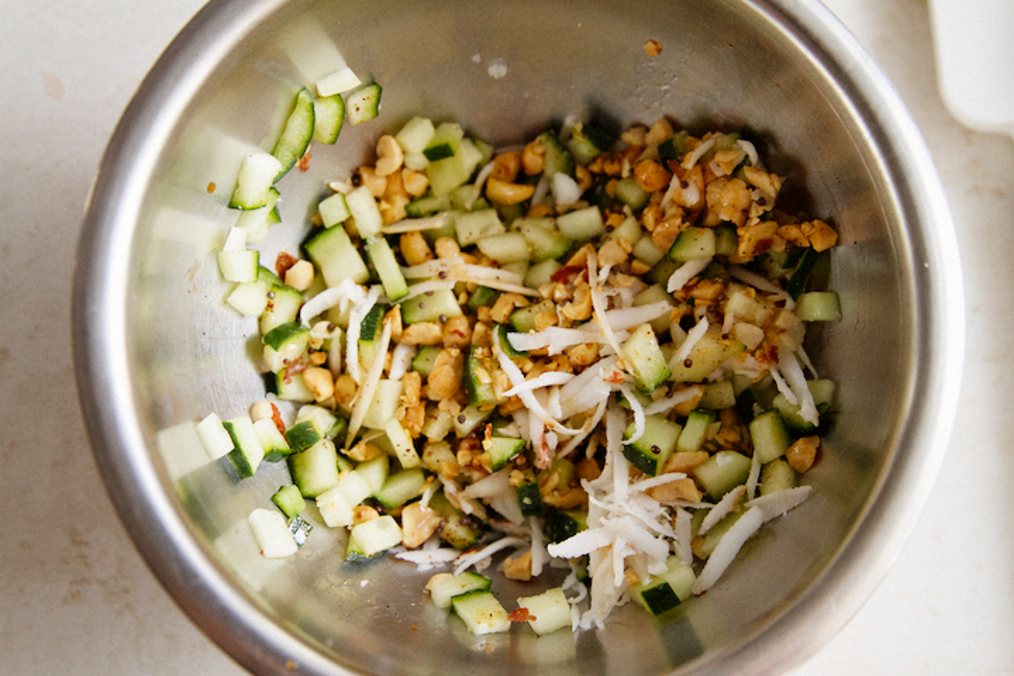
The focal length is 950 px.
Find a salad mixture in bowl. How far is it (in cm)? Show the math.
Location: (530, 355)
Opposite edges: (231, 304), (834, 389)
Size in pixels = √((834 - 231)² + (389 - 304)²) = 609 px
True size ≈ 13.0 cm
Depth = focal length × true size / size in pixels = 950 × 13.0 / 609 = 20.3 cm
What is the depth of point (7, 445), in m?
0.217
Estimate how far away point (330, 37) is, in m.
0.186
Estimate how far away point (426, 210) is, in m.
0.217
